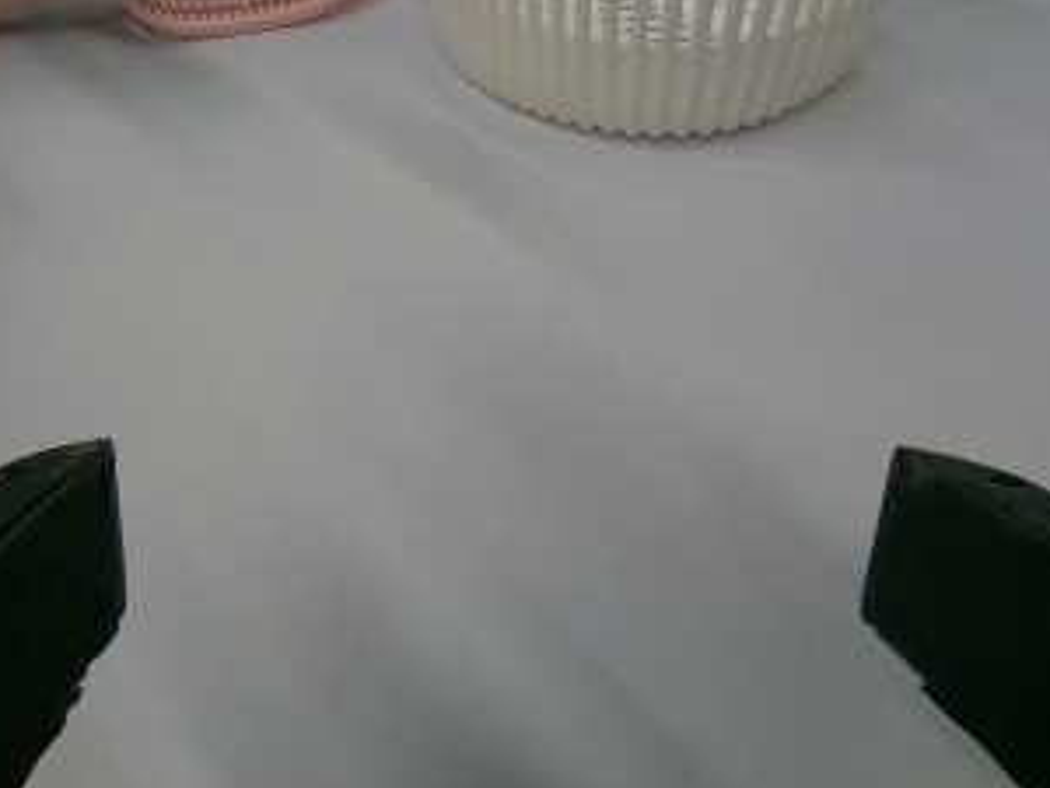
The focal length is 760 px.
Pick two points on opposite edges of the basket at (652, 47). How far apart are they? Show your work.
Actual span ≈ 12.2 cm
Opposite edges: (453, 63), (852, 63)
Apparent span = 852 − 453 = 399 px
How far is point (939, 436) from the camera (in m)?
0.156
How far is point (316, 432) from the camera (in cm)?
18.0
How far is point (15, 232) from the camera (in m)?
0.249
